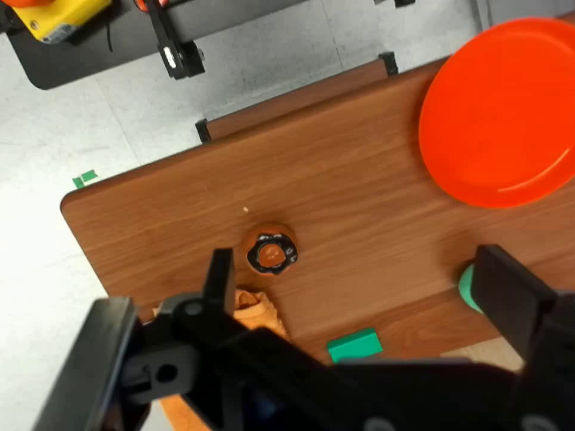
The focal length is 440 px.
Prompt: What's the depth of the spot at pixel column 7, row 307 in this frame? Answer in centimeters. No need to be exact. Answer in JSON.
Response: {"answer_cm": 140}

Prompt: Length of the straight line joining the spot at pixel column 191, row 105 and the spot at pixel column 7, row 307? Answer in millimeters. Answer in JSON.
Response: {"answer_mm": 905}

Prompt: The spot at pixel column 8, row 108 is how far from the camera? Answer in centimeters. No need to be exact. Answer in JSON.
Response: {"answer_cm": 117}

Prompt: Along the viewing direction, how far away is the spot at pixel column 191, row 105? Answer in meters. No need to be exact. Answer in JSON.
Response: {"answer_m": 1.19}

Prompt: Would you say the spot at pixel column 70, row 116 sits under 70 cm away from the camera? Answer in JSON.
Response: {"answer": false}

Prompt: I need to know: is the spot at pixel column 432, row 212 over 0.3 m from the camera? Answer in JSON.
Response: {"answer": true}

